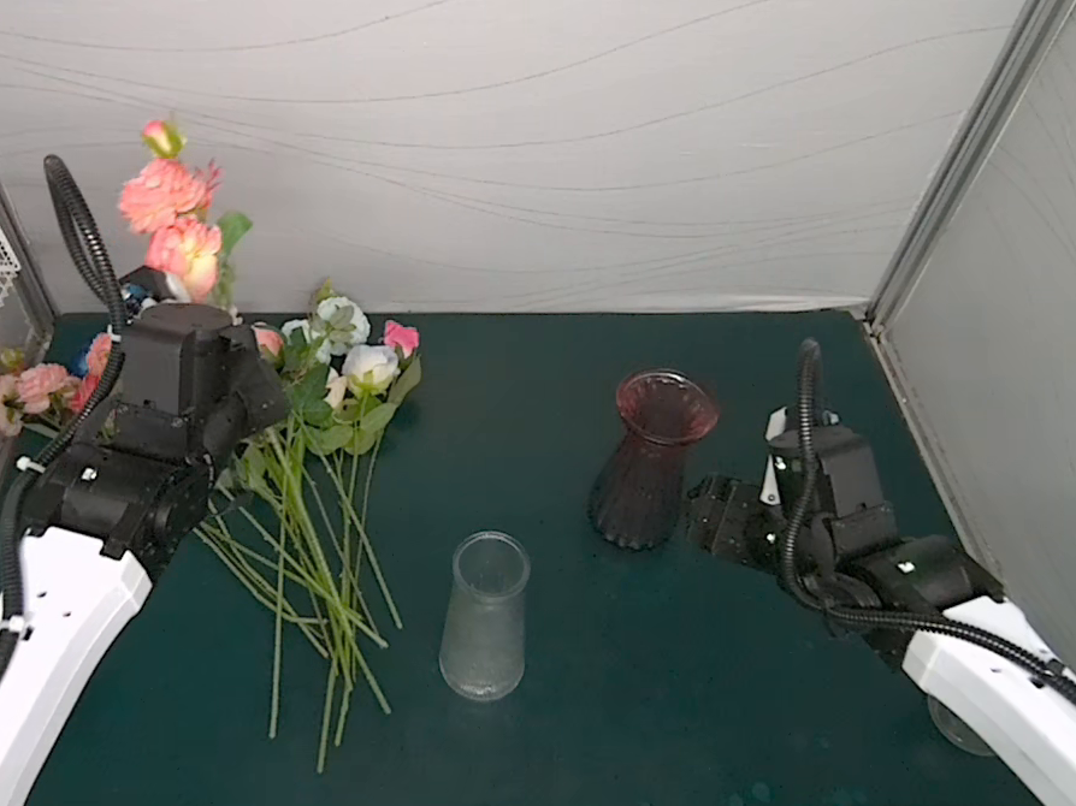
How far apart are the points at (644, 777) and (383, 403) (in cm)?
52.3
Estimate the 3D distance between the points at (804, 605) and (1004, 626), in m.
0.11
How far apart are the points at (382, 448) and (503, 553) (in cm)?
34.9
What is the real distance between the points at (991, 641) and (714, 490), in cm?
25.6
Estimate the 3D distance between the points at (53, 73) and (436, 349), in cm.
56.1
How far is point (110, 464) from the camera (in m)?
0.51
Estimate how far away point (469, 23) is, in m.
0.95
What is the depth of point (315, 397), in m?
1.08
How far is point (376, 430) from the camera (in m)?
1.10
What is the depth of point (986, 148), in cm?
105.0
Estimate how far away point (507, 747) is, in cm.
87.3
